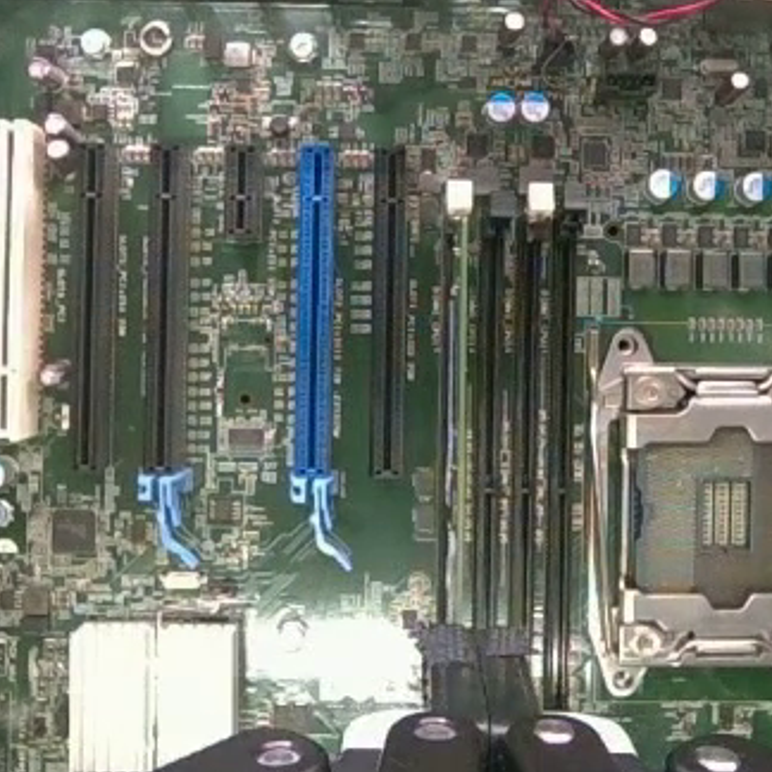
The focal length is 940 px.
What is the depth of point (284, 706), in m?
0.263
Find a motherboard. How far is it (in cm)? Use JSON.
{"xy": [341, 332], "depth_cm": 26.5}
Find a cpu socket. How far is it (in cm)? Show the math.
Pixel: (727, 551)
Endpoints: (731, 368), (731, 663)
Size in the image = 663 - 368 = 295 px
Real size ≈ 8.3 cm
Depth = focal length · real size / size in the image = 940 · 8.3 / 295 = 26.4 cm
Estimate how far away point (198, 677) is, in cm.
25.5
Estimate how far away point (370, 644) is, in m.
0.264
